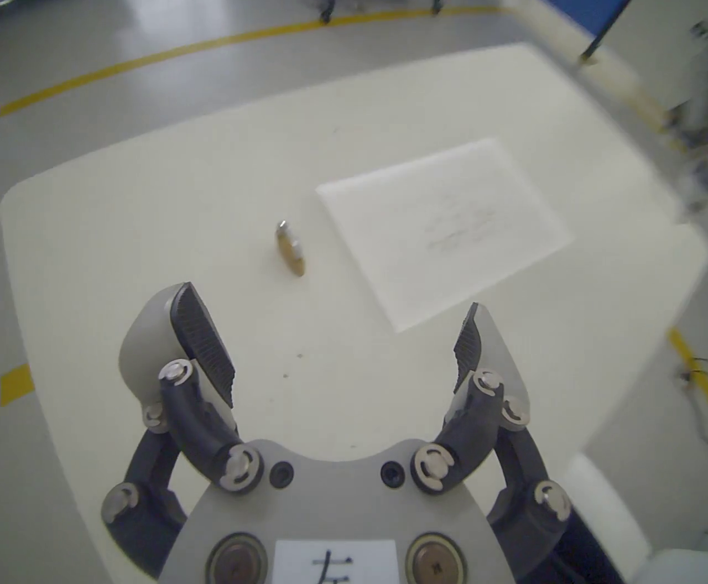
The distance between the lens and pixel column 597, row 421 is 0.9 feet.
Along the optical axis, pixel column 538, row 22 lies beyond pixel column 162, row 41 by 1.9 feet.
Depth-wise, of pixel column 572, row 231 and pixel column 213, row 77, the nearer is pixel column 572, row 231.
When pixel column 67, row 102 and pixel column 286, row 14 are compared by camera distance, the farther is pixel column 286, row 14.
The actual distance between pixel column 597, row 421 and pixel column 213, row 77 is close to 6.5 feet.
Pixel column 538, row 22 and pixel column 286, row 14 are 7.0 feet apart.
